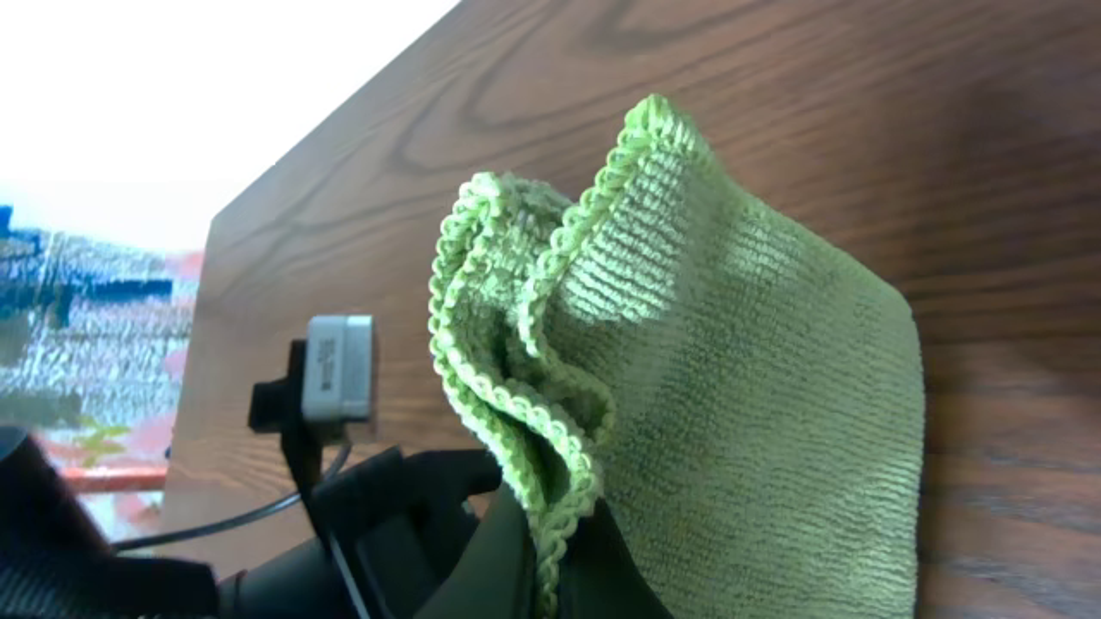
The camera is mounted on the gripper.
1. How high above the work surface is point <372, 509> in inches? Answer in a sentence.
Measured up from the work surface, point <372, 509> is at 4.1 inches.
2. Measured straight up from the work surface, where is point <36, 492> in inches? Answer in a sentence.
Measured up from the work surface, point <36, 492> is at 6.9 inches.
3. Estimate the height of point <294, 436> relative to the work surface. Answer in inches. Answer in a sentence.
Relative to the work surface, the height of point <294, 436> is 4.4 inches.
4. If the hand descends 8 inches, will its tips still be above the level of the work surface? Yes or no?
No
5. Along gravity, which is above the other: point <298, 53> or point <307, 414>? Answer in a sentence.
Of point <298, 53> and point <307, 414>, point <307, 414> is higher.
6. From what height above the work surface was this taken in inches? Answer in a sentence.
The camera is 7.5 inches above the work surface.
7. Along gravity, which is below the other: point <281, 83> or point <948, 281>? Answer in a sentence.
Of point <281, 83> and point <948, 281>, point <948, 281> is lower.
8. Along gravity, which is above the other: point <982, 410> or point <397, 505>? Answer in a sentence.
Of point <982, 410> and point <397, 505>, point <397, 505> is higher.
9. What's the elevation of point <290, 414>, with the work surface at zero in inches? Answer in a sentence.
Relative to the work surface, the height of point <290, 414> is 4.5 inches.
